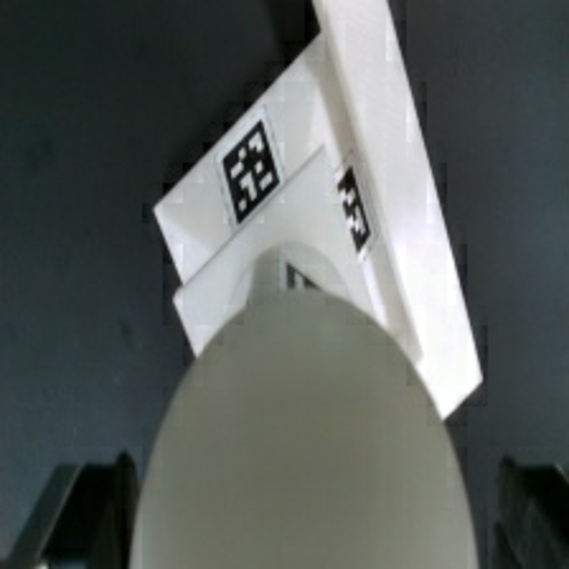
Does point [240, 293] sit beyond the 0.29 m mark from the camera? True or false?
False.

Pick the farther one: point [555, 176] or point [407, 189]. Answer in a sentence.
Point [555, 176] sits farther back.

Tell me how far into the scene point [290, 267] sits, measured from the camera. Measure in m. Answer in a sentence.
The camera is 0.114 m from point [290, 267].

